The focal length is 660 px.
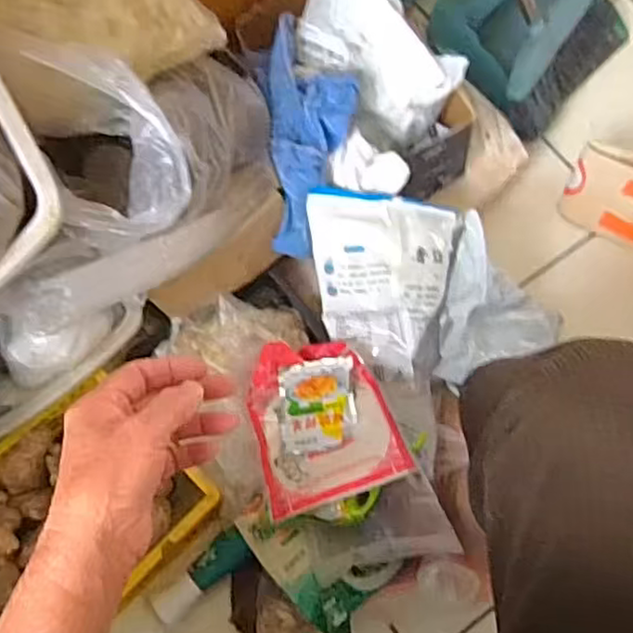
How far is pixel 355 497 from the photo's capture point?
69.0 cm

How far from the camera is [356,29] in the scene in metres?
0.79

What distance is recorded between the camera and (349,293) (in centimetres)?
79.7

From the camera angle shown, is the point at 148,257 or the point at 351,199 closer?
the point at 148,257

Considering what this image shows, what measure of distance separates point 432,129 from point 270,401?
411mm

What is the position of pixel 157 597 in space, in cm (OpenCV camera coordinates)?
(-18.3, 32.3, 75.4)

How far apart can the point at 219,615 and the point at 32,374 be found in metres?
0.34

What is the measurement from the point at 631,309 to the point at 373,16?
0.55m

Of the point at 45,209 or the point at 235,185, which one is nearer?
the point at 45,209

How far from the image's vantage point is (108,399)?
1.279ft

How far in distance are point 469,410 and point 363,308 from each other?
0.668 feet

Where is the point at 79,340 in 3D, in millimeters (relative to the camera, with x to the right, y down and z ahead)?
(-253, 27, 733)

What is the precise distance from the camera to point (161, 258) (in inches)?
26.83

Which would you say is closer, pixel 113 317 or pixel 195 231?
pixel 195 231

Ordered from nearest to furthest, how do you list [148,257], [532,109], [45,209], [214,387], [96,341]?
[214,387], [45,209], [148,257], [96,341], [532,109]

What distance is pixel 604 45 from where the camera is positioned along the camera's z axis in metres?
1.05

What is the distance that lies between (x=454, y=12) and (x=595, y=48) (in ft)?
0.74

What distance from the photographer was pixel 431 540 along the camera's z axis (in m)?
0.69

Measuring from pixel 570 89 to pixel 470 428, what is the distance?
0.64m

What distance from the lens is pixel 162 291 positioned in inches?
30.96

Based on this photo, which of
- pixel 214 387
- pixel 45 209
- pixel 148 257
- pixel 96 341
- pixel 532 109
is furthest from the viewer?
pixel 532 109

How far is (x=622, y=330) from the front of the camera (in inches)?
38.29

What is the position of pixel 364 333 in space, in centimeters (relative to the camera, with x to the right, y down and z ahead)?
(5.9, 2.2, 81.8)
